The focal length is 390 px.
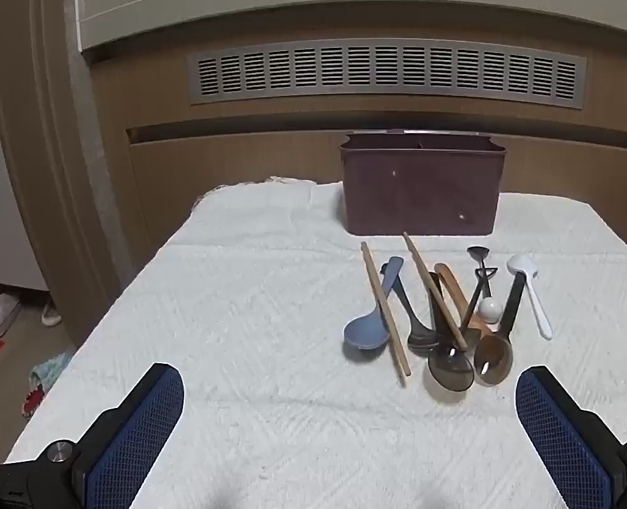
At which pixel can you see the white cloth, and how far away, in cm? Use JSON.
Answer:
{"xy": [251, 304], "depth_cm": 35.9}

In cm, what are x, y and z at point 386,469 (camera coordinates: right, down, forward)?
(4.0, 12.7, 20.5)

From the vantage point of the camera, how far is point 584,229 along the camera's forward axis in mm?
430

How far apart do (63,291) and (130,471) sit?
72.5 cm

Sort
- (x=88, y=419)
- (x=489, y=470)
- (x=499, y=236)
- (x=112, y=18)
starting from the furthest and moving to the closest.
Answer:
1. (x=112, y=18)
2. (x=499, y=236)
3. (x=88, y=419)
4. (x=489, y=470)

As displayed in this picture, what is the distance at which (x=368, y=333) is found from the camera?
295 mm

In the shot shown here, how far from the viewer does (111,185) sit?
0.663 metres

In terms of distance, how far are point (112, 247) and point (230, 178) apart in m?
0.277

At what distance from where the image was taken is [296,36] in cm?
48.9

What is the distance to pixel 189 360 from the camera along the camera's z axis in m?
0.299

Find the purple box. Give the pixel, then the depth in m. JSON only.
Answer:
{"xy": [421, 192], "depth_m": 0.421}

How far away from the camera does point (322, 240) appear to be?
45.4cm

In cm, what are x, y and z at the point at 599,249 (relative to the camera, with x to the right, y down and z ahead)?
(34.3, -0.5, 38.4)

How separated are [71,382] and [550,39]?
2.244 feet

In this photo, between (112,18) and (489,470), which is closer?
(489,470)

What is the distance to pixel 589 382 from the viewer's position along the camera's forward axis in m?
0.232

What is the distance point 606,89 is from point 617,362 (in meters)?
0.423

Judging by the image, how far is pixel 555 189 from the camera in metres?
0.519

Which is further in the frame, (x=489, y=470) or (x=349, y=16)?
(x=349, y=16)

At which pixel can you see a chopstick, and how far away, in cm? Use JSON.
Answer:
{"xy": [386, 313], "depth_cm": 31.3}
